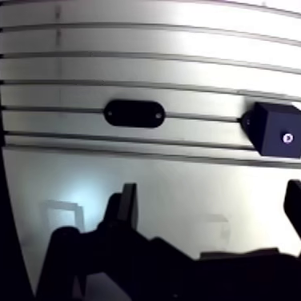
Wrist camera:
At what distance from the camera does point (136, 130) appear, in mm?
about 540mm
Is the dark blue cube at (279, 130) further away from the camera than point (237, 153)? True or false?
false
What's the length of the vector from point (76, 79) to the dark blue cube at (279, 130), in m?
about 0.347m
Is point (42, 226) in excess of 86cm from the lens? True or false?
false
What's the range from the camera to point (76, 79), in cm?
about 51.2cm
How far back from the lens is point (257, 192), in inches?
about 22.1in
